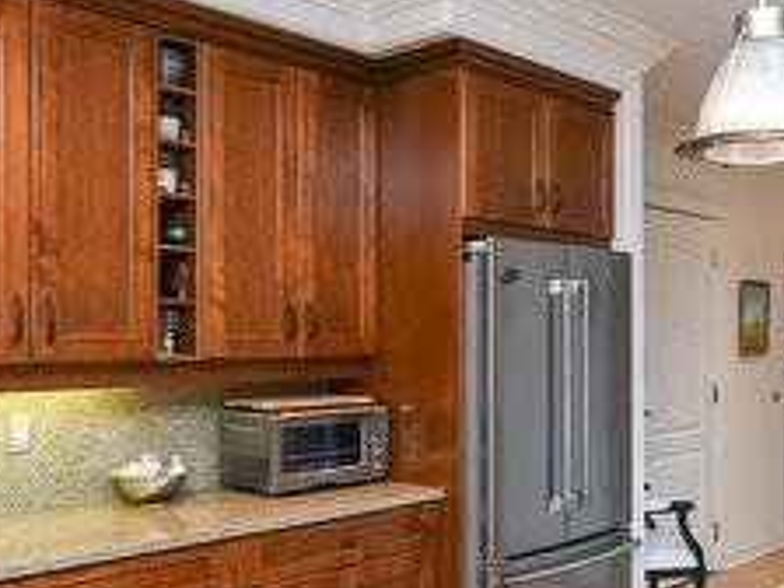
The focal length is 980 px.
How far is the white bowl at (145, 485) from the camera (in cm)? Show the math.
Opposite edges: (110, 484), (187, 483)
Real size: about 22.7 cm
Apparent size = sqrt((187 - 110)^2 + (484 - 483)^2) = 77 px
Distance = focal length * real size / apparent size = 980 * 22.7 / 77 = 288.9 cm
